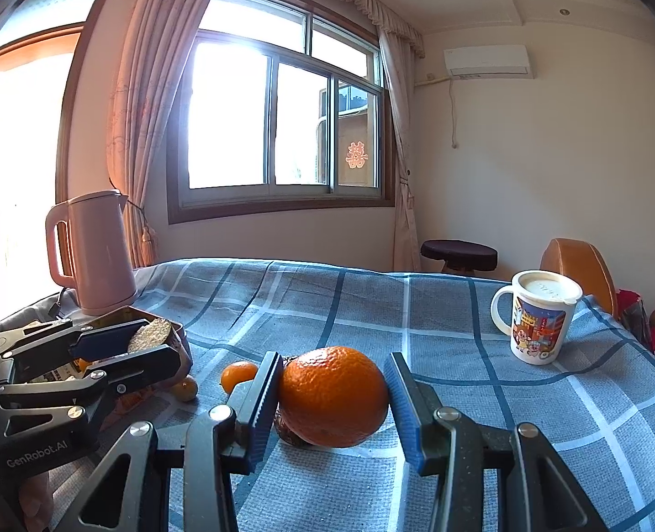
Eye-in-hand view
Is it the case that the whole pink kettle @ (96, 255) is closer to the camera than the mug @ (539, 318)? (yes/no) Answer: no
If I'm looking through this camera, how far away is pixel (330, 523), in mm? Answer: Pixel (330, 523) sits about 117 mm away.
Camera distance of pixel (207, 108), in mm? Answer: 1218 mm.
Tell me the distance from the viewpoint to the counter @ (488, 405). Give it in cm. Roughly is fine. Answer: The counter @ (488, 405) sits about 21 cm away.
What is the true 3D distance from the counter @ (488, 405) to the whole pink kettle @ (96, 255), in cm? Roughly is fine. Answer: Best guess: 64 cm.
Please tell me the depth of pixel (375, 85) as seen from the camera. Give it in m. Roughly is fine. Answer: 2.04 m, roughly.
